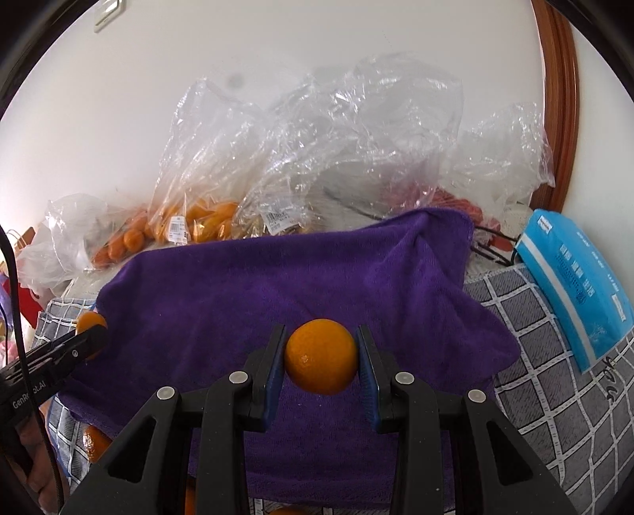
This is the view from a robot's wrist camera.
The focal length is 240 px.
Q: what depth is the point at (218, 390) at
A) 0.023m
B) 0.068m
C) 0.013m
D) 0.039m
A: B
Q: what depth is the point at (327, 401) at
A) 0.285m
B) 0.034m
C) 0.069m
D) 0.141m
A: D
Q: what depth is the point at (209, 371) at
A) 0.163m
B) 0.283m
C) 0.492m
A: A
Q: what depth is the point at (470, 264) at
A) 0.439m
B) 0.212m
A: B
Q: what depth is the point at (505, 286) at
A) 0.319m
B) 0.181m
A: B
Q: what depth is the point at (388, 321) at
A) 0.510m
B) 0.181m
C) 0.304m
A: B
